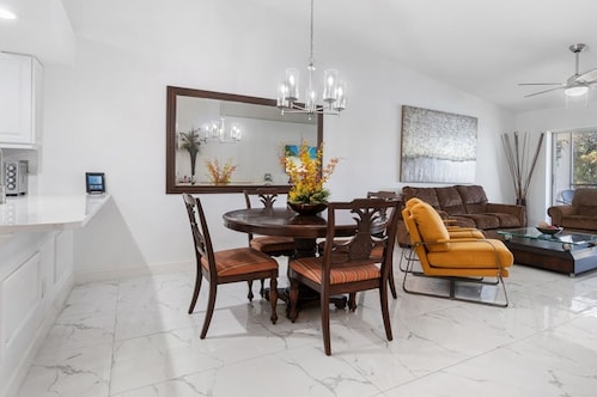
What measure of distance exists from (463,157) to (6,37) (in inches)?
241

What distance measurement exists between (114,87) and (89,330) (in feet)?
7.47

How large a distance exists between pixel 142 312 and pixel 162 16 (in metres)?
2.94

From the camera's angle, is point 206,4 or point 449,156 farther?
point 449,156

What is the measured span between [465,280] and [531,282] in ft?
2.82

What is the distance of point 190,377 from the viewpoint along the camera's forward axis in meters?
1.91

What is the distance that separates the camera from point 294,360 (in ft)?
6.74

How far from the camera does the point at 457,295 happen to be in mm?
3096

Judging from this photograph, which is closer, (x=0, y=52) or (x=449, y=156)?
(x=0, y=52)

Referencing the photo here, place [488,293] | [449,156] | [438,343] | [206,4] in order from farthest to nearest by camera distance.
[449,156] > [206,4] > [488,293] > [438,343]

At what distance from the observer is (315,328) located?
249 cm

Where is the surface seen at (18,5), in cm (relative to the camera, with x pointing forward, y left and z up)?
(199, 158, 110)

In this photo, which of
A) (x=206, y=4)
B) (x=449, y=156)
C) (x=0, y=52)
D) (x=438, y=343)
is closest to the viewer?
(x=438, y=343)

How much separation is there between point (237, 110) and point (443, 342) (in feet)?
10.3

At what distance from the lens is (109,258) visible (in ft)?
11.9

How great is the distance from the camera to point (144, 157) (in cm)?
368

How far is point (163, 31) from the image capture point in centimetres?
366

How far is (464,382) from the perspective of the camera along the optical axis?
1826 millimetres

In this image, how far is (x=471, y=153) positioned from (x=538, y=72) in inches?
66.4

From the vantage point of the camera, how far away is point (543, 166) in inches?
255

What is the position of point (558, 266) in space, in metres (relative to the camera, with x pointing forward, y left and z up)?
(3.72, -2.84, -0.73)

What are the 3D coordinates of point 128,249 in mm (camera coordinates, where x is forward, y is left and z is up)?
(3714, 1746, -516)

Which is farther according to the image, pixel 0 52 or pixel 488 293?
pixel 488 293
